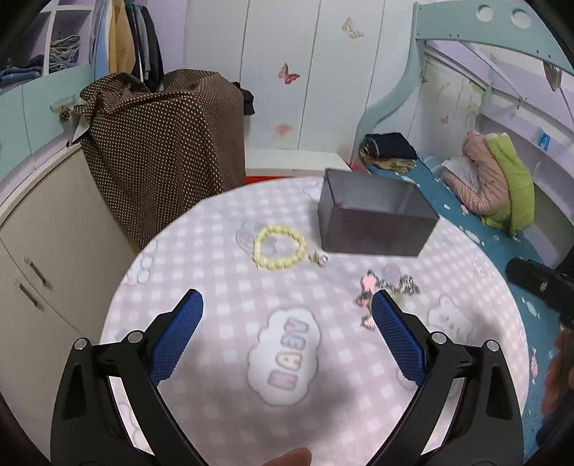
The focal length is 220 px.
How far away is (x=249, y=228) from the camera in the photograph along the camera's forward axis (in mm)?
282

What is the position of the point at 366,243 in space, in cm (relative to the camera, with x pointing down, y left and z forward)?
(1.5, -9.4, 25.0)

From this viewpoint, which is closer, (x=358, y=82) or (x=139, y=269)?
(x=139, y=269)

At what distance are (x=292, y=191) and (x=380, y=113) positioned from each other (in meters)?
1.241

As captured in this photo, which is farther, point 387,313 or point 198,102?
point 198,102

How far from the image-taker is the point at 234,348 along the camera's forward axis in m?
0.165

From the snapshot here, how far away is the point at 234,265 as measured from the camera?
0.770 ft

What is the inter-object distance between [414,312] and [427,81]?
1.618 m

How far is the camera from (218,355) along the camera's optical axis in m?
0.158

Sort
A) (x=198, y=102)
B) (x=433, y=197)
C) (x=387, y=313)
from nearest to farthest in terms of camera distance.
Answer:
(x=387, y=313), (x=198, y=102), (x=433, y=197)

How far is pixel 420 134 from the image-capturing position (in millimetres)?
1300

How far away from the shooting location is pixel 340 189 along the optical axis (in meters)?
0.307

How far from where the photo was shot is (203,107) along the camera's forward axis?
1.662 ft

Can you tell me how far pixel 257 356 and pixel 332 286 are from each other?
10.7 cm

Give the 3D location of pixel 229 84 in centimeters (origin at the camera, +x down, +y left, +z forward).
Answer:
(-61.6, 24.4, 75.4)

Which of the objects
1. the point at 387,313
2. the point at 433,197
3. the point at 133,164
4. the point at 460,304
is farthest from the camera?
the point at 433,197

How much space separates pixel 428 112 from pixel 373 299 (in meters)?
1.703

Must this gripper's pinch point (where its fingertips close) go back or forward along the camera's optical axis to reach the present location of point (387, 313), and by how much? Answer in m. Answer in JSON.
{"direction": "back", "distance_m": 0.040}

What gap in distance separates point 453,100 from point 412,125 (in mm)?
482

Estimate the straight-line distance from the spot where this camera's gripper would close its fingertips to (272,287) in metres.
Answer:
0.092

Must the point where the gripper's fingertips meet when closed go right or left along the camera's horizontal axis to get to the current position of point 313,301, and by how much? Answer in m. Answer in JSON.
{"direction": "right", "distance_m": 0.026}

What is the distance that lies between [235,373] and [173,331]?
0.103 metres

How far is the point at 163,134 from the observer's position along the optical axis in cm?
50.3

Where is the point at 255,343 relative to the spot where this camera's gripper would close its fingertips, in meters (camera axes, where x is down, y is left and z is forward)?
(0.063, 0.027, 0.040)

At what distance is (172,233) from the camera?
0.857ft

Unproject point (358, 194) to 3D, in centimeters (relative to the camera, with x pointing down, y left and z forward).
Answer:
(-5.3, -10.4, 30.9)

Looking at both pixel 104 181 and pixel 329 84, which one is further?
pixel 329 84
